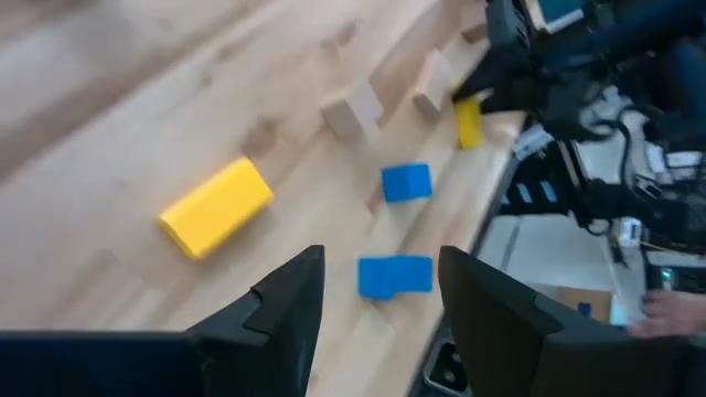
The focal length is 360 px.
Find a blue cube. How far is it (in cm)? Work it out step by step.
Pixel: (408, 176)
Edges: (383, 186), (430, 178)
Span in the image = √((430 − 383)² + (186 − 178)²) = 48 px
Real span ≈ 4.2 cm
Distance from the camera = focal length × real span ÷ span in the image = 360 × 4.2 ÷ 48 = 31.5 cm
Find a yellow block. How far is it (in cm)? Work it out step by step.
Pixel: (200, 221)
Edges: (176, 240), (261, 178)
Span in the image = √((261 − 176)² + (240 − 178)²) = 105 px
Real span ≈ 6.1 cm
Distance from the camera = focal length × real span ÷ span in the image = 360 × 6.1 ÷ 105 = 20.9 cm
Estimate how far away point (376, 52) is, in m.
0.328
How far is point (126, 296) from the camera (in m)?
0.185
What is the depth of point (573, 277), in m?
3.000
